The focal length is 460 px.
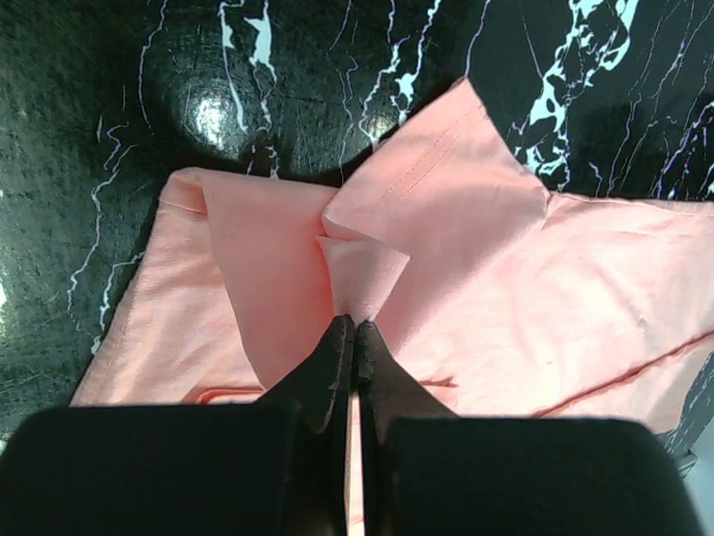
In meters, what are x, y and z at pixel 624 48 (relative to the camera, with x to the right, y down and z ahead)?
(0.146, -0.120, 0.248)

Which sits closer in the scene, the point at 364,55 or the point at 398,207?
the point at 364,55

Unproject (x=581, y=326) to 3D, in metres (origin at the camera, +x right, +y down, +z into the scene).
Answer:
(0.180, 0.047, 0.368)

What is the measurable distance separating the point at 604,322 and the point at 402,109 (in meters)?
0.284

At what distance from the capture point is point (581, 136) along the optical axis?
265 mm

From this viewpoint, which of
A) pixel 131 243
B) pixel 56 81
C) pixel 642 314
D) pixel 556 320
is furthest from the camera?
pixel 642 314

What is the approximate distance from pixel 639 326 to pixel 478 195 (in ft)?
0.931

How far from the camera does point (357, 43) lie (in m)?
0.180

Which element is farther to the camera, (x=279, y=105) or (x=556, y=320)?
(x=556, y=320)

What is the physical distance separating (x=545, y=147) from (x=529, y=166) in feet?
0.047

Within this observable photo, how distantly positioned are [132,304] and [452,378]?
212 mm

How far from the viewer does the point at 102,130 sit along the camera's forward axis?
0.508 feet

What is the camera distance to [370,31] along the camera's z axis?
18.0 cm

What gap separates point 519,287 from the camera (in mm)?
304

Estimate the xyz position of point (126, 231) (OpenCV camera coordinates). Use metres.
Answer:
(-0.087, -0.014, 0.174)

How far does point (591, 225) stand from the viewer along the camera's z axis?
308mm

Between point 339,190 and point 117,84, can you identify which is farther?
point 339,190

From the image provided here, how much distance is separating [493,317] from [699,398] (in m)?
0.518

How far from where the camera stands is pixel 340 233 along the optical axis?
0.204m

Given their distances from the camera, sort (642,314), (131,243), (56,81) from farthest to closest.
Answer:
(642,314) > (131,243) > (56,81)

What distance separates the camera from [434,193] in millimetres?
227

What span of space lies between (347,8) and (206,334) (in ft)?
0.483

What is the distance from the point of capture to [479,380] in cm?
33.5
